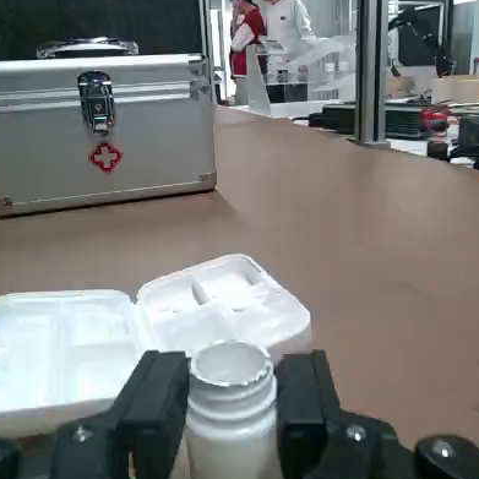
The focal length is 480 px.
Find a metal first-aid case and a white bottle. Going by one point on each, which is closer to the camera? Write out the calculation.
Metal first-aid case: at (74, 132), depth ≈ 49.7 cm
White bottle: at (232, 418), depth ≈ 13.0 cm
Compare the depths: 13.0 < 49.7
Closer to the camera: white bottle
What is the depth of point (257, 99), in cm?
154.9
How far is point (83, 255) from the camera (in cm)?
39.4
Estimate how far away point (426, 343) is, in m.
0.251
